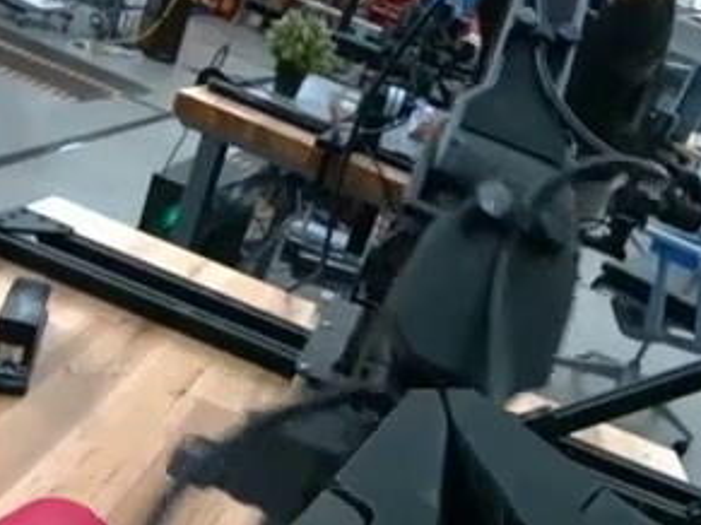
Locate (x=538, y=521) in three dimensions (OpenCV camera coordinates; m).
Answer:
(0.017, 0.023, 0.067)

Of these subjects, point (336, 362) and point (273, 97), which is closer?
point (336, 362)

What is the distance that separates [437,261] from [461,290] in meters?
0.02

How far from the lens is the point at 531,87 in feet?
1.20

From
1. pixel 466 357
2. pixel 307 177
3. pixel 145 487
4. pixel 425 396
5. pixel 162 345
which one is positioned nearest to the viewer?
pixel 425 396

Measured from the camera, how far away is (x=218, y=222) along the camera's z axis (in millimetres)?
2169

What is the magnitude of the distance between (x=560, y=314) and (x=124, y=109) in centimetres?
466.9

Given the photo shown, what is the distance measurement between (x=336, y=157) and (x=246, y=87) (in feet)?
1.20

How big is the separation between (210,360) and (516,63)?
42.6 centimetres

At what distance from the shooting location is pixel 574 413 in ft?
2.26

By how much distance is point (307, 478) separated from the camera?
29.4cm

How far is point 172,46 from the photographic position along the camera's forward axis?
5.52 m

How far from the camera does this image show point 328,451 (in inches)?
11.50

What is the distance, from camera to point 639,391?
669mm

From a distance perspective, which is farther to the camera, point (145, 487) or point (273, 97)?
point (273, 97)

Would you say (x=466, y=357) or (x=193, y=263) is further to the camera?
(x=193, y=263)

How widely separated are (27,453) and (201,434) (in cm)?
12.9

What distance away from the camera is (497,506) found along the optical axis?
75mm

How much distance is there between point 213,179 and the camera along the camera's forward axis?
6.092 feet

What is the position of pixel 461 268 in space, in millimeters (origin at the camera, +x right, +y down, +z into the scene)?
(47, 3, 331)

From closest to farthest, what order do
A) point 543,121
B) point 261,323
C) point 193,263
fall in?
point 543,121
point 261,323
point 193,263

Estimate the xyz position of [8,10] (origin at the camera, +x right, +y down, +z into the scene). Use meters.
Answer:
(-2.401, -1.768, 5.636)

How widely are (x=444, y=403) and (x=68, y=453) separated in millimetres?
478
